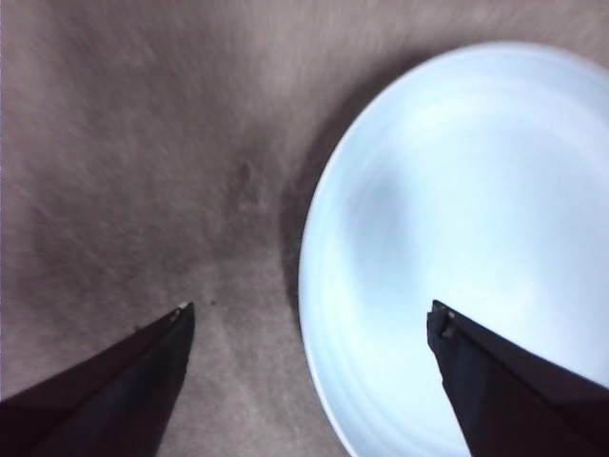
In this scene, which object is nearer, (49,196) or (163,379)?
(163,379)

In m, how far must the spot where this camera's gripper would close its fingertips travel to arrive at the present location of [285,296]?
0.047

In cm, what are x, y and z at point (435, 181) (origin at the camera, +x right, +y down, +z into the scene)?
(5.6, -2.2, 19.4)

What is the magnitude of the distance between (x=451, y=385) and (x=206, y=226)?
0.352 feet

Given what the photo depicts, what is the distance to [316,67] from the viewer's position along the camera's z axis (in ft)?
0.628

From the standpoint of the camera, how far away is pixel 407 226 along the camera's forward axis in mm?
190

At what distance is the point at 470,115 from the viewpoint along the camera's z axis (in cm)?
19.6

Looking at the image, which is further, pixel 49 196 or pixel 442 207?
pixel 442 207

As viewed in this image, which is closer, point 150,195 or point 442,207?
point 150,195

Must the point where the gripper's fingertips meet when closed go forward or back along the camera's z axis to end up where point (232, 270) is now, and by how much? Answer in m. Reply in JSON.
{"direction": "forward", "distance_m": 0.042}

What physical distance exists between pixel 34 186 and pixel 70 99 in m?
0.036

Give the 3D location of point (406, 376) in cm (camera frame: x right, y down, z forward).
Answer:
(4.0, 6.3, 18.4)

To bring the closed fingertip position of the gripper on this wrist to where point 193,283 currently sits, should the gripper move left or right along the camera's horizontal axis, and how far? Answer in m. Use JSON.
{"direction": "left", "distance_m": 0.046}

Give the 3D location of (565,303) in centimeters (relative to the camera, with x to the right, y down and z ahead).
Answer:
(11.9, 3.5, 20.3)

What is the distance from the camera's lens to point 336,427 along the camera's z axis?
6.45 inches

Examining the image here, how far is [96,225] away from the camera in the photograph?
0.165 m

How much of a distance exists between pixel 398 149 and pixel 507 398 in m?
0.121

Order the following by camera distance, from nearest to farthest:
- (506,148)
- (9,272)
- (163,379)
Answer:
(163,379)
(9,272)
(506,148)

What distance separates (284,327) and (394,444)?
0.066 metres

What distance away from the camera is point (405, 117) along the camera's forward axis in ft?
0.599

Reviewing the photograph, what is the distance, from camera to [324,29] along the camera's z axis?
7.65 inches

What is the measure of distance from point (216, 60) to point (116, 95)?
0.140ft

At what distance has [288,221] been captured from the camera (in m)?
0.181

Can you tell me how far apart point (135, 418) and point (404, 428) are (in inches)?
4.86

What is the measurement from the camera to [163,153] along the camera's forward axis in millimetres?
173

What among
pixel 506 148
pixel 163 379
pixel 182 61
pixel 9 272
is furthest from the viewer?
pixel 506 148

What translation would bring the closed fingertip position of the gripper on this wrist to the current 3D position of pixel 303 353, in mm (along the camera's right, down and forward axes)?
(-4, 25, 46)
